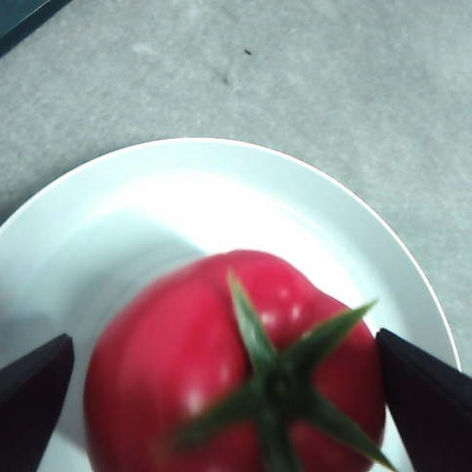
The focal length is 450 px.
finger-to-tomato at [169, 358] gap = 1.2 in
